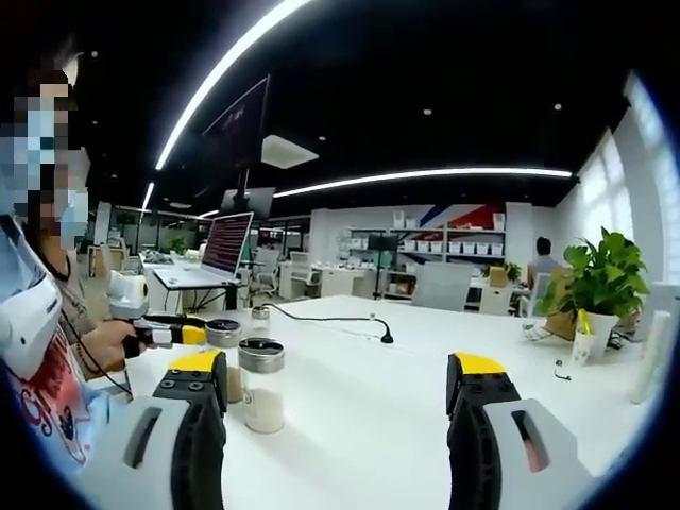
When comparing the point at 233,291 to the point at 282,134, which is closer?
the point at 233,291

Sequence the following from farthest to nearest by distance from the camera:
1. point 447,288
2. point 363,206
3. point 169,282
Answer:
1. point 363,206
2. point 447,288
3. point 169,282

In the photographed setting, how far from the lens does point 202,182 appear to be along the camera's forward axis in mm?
871

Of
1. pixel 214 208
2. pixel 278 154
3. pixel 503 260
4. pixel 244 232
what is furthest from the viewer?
pixel 214 208

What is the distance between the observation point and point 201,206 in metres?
4.540

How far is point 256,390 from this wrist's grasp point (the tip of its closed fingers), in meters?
0.163

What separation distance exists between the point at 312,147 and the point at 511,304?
3.646 meters

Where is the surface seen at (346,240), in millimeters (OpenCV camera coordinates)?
(239, -373, 5939)

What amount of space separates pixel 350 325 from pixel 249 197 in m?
1.866

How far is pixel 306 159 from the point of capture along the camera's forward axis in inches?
138.01

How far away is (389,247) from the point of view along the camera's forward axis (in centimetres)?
419.2

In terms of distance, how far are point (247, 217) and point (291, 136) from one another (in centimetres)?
258.9

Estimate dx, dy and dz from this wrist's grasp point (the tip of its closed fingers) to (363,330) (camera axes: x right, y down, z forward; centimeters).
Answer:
(7.4, 19.4, 57.5)

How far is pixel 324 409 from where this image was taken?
0.285m

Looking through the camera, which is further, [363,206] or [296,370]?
[363,206]

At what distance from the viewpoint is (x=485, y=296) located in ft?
7.784

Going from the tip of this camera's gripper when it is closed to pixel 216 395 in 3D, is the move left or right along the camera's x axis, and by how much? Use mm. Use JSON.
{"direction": "left", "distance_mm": 64}

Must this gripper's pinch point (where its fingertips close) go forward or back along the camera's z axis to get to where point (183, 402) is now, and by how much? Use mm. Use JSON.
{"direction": "back", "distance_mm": 74}

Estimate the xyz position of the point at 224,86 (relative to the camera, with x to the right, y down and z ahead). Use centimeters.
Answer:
(-126.7, -188.6, 174.5)

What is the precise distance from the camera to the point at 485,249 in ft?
13.623

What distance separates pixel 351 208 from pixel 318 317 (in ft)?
17.847

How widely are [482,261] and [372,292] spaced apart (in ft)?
8.378

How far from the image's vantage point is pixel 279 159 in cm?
350.4

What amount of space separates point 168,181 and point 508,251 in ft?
26.289

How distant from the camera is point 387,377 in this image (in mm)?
394

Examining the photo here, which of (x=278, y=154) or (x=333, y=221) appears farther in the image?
(x=333, y=221)

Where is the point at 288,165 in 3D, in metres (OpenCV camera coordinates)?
(-0.890, -1.614, 3.756)
